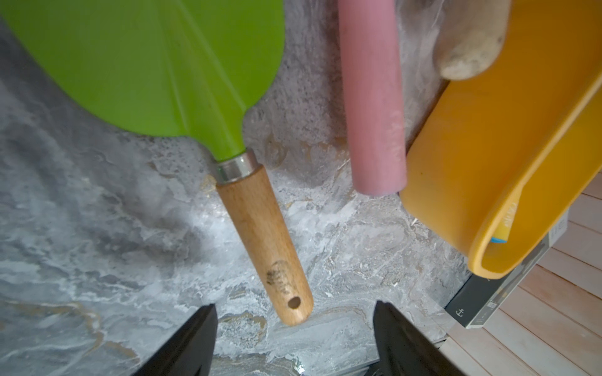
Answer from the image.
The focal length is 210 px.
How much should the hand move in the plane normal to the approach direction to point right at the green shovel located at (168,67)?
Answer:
left 4.0 cm / up 9.1 cm
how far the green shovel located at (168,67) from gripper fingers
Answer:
10.0 cm
